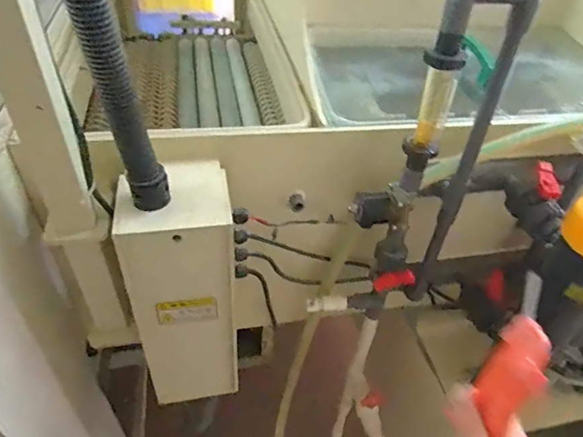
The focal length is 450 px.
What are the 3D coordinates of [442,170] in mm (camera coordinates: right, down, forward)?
(226, -71, 656)

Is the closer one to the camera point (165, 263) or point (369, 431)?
point (165, 263)

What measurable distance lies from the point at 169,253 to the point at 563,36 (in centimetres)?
95.1

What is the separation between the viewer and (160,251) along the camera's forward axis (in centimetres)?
54.4

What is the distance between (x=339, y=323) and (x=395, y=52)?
2.996ft

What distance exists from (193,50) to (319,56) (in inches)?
22.15

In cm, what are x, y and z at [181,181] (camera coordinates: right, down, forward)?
(-13.7, -4.6, 57.0)

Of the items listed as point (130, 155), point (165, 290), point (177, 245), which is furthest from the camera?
point (165, 290)

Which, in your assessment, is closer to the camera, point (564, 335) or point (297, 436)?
point (564, 335)

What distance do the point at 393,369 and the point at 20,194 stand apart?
0.965 meters

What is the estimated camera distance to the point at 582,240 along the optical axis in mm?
544

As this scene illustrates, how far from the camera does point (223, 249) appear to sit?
569mm

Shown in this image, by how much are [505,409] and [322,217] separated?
16.32 inches

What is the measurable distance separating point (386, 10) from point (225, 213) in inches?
28.24

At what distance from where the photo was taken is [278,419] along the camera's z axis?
106.4 cm

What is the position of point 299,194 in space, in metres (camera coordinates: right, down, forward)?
(0.013, -0.037, 0.684)

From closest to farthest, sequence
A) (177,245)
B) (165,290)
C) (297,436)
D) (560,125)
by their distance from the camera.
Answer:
(177,245) < (165,290) < (560,125) < (297,436)

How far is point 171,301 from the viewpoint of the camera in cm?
61.3

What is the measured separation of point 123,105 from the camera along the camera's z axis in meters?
0.450

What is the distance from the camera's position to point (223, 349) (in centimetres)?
69.2

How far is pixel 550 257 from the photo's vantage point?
0.606m

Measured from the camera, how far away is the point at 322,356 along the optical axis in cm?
147.3
